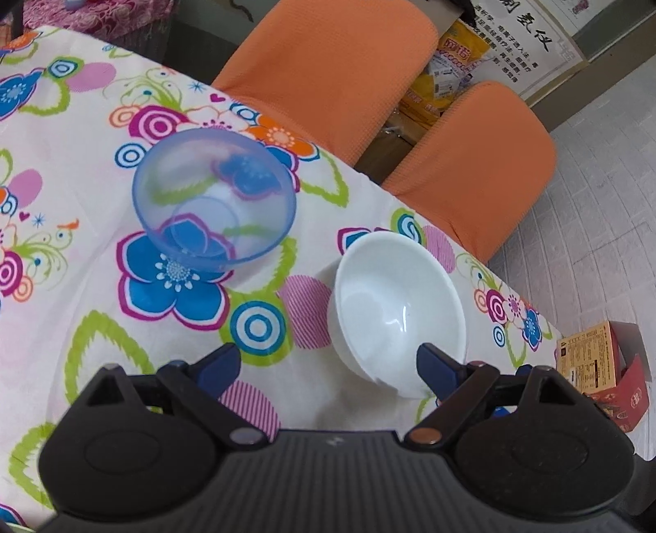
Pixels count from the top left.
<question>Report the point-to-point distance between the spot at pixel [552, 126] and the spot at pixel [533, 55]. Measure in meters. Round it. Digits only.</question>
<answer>0.31</answer>
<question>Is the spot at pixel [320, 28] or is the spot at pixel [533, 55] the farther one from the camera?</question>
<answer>spot at pixel [533, 55]</answer>
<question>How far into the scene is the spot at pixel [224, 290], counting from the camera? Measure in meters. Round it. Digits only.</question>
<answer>0.18</answer>
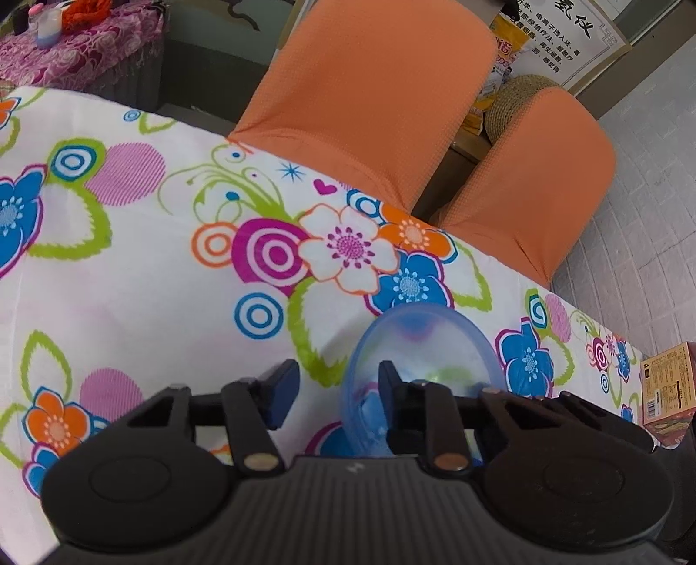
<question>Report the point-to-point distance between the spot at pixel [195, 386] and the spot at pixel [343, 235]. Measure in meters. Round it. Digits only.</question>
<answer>0.13</answer>
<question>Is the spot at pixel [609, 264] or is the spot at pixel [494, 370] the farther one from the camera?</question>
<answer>spot at pixel [609, 264]</answer>
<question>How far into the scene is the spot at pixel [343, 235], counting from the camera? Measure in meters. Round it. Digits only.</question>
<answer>0.22</answer>
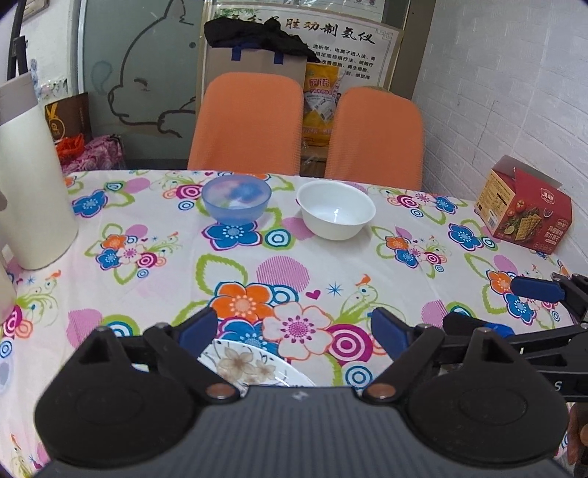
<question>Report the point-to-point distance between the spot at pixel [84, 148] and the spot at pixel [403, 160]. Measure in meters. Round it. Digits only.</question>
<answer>1.51</answer>
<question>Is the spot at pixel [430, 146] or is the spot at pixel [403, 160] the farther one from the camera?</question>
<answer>spot at pixel [430, 146]</answer>
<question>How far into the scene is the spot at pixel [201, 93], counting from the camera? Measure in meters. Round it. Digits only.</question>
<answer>1.09</answer>
